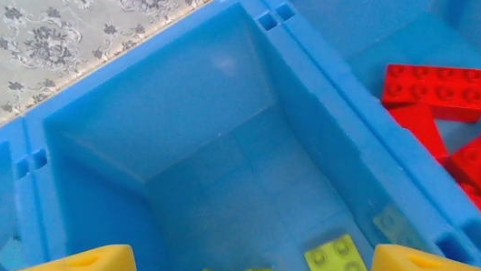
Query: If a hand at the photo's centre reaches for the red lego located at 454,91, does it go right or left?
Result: right
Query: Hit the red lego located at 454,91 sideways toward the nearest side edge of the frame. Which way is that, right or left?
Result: right
